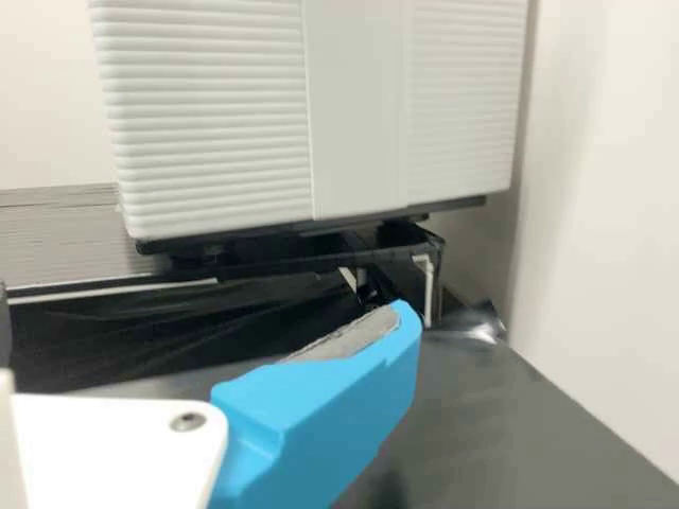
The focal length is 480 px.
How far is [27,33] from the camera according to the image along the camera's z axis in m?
0.894

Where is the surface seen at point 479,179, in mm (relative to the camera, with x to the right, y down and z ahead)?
(111, -59, 381)

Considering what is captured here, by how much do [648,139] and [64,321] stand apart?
2.369 feet

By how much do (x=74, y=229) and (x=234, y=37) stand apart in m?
0.357

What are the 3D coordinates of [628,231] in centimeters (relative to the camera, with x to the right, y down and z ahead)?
(19.6, -1.5, 32.6)

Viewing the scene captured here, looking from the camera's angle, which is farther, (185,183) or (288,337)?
(288,337)

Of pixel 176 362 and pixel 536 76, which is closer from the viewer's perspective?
pixel 536 76

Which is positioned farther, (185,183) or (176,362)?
(176,362)

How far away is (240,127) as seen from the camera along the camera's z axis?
1.043 feet

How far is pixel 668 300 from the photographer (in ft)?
1.001

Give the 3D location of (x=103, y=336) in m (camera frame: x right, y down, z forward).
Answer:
(-0.317, 0.112, 0.647)

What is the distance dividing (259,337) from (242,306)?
0.100 meters

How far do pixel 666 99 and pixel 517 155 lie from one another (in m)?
0.126

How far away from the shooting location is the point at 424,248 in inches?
16.43

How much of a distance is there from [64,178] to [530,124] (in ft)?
3.054

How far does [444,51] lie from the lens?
0.340 m

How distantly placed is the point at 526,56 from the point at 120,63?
294 millimetres

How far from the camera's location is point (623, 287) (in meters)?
0.336

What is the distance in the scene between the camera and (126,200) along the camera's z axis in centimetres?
31.2

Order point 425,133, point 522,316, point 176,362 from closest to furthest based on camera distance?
point 425,133, point 522,316, point 176,362

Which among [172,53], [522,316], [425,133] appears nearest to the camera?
[172,53]

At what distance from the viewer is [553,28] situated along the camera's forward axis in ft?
1.159

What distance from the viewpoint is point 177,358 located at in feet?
1.923
